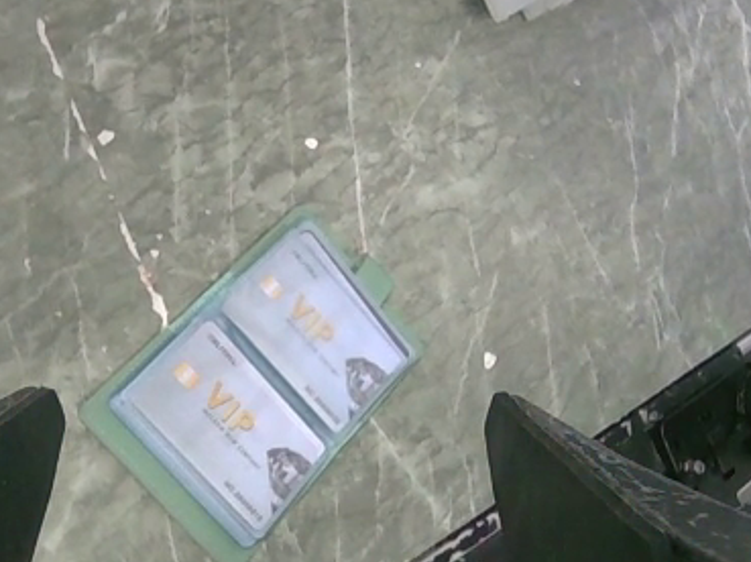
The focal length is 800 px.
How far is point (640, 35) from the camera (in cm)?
58.5
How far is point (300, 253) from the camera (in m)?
0.398
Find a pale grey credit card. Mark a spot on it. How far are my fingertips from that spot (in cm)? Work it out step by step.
Where the fingertips would meet: pixel (309, 413), depth ~ 14.9 cm
Pale grey credit card: pixel (298, 308), depth ~ 39.3 cm
Ahead = object depth - fingertip depth = 39.3 - 14.9 = 24.4 cm
Right of the fingertips ~ -0.4 cm
Down from the fingertips ~ -2.1 cm
Straight-line distance = sqrt(ahead**2 + right**2 + down**2) = sqrt(24.4**2 + (-0.4)**2 + (-2.1)**2) = 24.5 cm
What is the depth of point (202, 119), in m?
0.405
